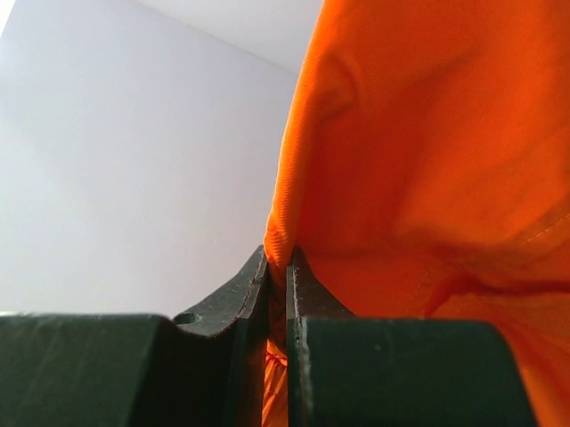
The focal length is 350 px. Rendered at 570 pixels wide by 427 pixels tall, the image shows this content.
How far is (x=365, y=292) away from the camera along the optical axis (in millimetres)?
182

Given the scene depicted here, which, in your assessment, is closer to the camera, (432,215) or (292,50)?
(432,215)

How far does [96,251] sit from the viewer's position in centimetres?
63.9

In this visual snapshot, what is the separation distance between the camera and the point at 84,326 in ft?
0.110

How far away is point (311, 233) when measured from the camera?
0.526ft

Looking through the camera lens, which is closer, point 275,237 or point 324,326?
point 324,326

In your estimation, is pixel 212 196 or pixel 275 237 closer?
pixel 275 237

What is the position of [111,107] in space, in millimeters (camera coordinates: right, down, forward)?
(-348, -202, 670)

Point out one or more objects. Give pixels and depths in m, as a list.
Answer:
- shorts [427, 160]: 0.170 m

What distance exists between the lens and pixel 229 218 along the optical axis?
0.733 meters

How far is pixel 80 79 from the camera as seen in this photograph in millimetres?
654

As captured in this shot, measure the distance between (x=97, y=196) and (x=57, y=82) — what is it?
22.2 cm

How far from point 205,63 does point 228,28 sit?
0.282 ft

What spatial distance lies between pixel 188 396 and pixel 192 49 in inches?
32.02

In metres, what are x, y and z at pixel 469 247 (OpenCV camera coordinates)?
(0.093, 0.019, 0.183)

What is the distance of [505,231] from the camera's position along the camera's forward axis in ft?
0.578

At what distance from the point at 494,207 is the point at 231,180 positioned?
0.617 metres

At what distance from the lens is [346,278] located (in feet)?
0.582
